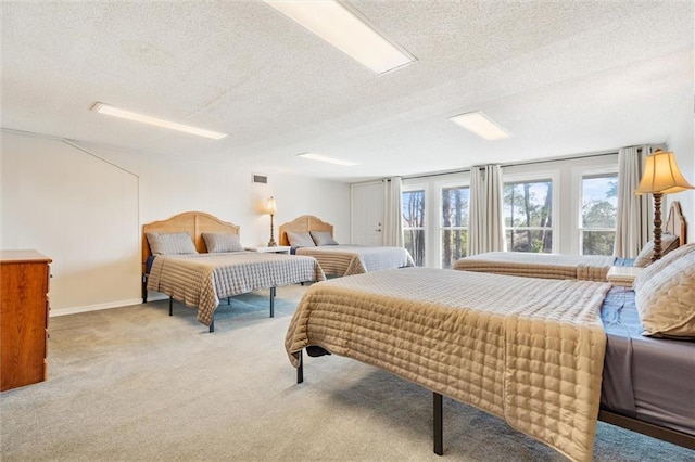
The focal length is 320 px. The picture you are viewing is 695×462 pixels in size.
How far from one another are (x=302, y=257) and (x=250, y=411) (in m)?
2.53

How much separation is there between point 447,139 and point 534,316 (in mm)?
3016

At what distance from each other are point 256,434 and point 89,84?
2.64 metres

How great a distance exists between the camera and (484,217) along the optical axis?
18.4 feet

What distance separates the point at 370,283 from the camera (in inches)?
85.5

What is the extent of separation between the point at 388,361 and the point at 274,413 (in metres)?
0.74

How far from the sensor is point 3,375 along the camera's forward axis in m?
2.06

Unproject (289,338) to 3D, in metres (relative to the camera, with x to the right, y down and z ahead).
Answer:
(-0.39, 0.72, 2.15)

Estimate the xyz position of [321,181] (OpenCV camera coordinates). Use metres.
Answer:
(-0.57, -1.11, 7.25)

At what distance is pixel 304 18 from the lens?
1.63 meters

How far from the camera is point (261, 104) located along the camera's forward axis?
110 inches

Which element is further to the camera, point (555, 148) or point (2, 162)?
point (555, 148)

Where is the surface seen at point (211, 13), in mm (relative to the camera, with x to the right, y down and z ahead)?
(-670, -1070, 1585)

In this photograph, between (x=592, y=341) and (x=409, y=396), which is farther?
(x=409, y=396)

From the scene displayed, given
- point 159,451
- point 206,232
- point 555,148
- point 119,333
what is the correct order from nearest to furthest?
point 159,451 → point 119,333 → point 555,148 → point 206,232

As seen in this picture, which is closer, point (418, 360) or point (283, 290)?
point (418, 360)

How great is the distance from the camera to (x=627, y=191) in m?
4.32

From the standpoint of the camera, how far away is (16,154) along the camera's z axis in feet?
11.7

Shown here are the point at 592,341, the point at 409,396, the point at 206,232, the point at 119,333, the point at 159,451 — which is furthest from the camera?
the point at 206,232

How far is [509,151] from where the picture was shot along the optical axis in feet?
15.0

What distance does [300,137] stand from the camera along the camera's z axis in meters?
3.82

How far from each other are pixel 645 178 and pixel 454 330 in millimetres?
2260

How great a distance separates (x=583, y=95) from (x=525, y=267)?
168 cm
